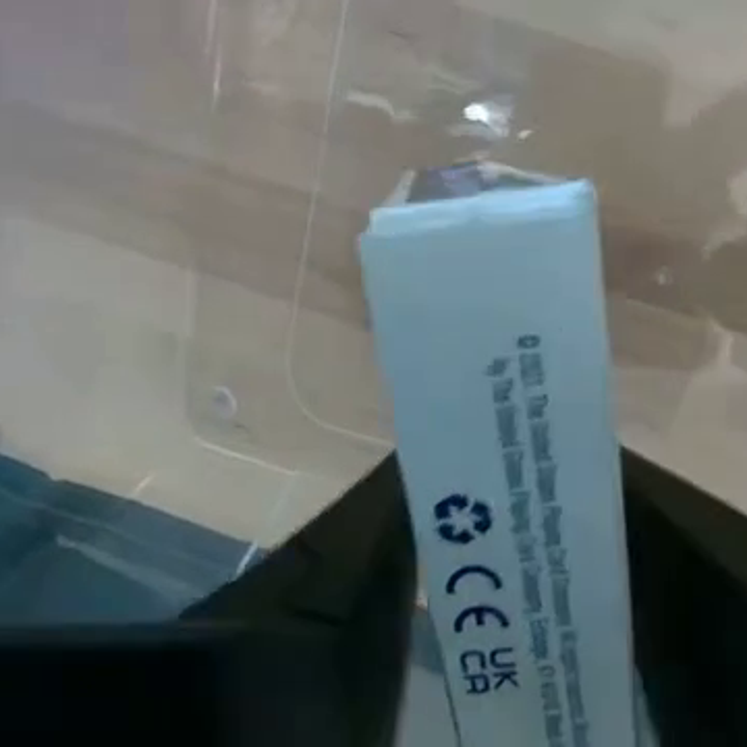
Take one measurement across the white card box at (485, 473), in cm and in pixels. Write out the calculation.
Physical span: about 2.4 cm
Endpoints: (403, 482), (619, 460)
Span in pixels = sqrt((619 - 403)^2 + (482 - 460)^2) = 217 px
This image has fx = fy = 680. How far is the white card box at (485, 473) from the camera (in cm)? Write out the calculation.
Depth = focal length * physical span / span in pixels = 680 * 2.4 / 217 = 7.5 cm
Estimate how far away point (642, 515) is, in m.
0.089
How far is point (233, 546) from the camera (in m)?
0.185
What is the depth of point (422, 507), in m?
0.077
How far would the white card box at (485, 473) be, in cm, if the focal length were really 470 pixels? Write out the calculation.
Depth = focal length * physical span / span in pixels = 470 * 2.4 / 217 = 5.2 cm
